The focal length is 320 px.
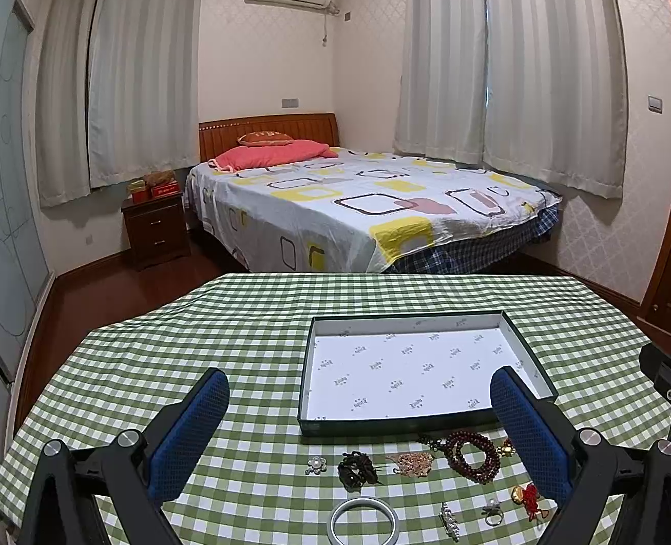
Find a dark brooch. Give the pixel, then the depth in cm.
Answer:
[356, 471], 28.7 cm

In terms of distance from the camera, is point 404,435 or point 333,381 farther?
point 333,381

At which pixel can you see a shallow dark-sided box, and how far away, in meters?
[425, 426], 0.322 meters

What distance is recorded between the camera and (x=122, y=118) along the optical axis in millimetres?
1712

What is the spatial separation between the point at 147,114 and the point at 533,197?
2.584 m

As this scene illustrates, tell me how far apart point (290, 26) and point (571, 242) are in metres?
2.925

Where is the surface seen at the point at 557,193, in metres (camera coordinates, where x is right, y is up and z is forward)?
(1.287, 0.481, 1.479)

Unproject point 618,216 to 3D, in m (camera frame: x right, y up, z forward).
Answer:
(1.540, 0.330, 1.195)

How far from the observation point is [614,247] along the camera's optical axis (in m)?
1.261

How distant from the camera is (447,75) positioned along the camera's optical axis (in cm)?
173.1

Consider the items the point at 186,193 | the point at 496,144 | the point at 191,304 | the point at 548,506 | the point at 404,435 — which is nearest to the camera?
the point at 548,506

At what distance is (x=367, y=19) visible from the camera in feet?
7.126

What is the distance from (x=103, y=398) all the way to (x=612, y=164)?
2.078 m

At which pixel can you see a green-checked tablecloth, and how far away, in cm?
(217, 321), 56.3 cm

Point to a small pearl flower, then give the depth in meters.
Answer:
(315, 465), 0.297 meters

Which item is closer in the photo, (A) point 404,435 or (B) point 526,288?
(A) point 404,435

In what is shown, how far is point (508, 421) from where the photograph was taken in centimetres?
8.8

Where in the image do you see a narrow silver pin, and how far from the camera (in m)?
[449, 521], 0.222 m

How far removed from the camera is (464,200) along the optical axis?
1149 mm

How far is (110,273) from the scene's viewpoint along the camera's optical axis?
196.3 centimetres

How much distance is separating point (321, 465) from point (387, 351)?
8.53 inches

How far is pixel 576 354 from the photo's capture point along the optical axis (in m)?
0.410

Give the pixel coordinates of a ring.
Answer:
[493,512]
